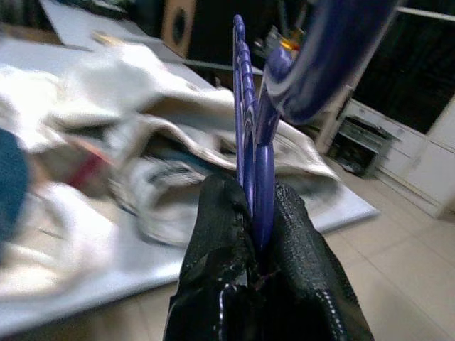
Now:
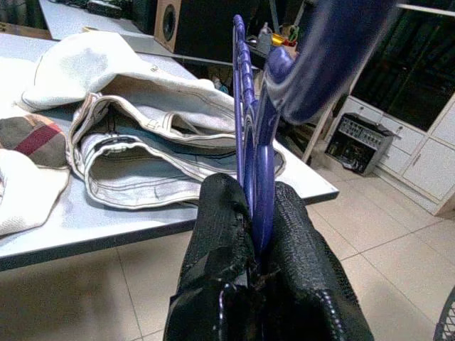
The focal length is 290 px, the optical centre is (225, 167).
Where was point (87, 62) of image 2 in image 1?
[120, 80]
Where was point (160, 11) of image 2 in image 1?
[169, 15]
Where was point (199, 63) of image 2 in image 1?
[211, 69]
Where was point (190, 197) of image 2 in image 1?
hidden
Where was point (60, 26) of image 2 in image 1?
[69, 30]
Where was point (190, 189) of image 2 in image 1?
hidden
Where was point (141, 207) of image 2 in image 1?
hidden
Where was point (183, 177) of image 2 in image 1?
hidden
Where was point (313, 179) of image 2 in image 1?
[348, 198]
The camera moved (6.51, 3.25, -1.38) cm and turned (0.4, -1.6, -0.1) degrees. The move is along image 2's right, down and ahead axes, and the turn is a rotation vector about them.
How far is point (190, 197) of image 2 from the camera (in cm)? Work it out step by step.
Same point in image 1: hidden, so can't triangulate
Estimated depth ~ 29.7 cm
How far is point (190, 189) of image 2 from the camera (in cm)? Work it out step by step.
Same point in image 1: hidden, so can't triangulate
Estimated depth ~ 30.5 cm
